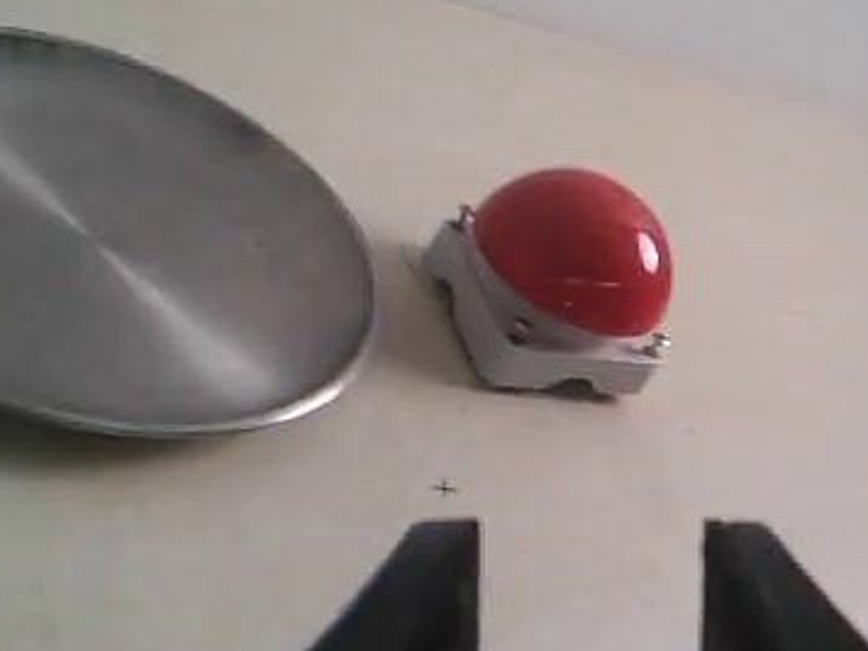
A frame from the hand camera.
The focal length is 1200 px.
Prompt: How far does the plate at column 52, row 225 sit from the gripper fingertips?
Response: approx. 34 cm

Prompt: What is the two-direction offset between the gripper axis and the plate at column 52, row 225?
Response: 18 cm left, 5 cm down

